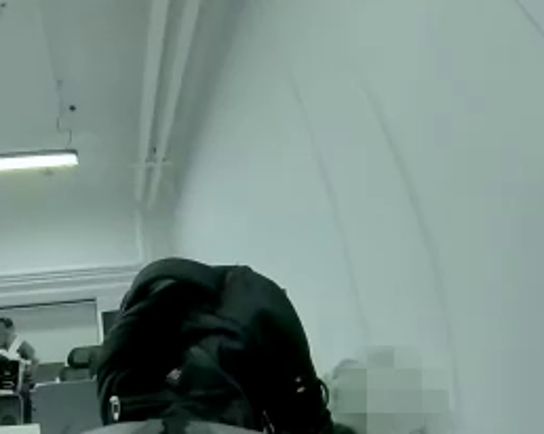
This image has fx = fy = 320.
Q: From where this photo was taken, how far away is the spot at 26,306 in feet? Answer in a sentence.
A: The estimated depth of the spot at 26,306 from the camera is 9.4 feet.
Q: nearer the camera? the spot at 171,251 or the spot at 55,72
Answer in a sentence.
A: Of the spot at 55,72 and the spot at 171,251, the one nearer the lens is the spot at 55,72.
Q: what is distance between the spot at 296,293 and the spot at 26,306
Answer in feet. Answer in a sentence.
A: In the real scene, the spot at 296,293 and the spot at 26,306 are separated by 11.0 feet, point to point.
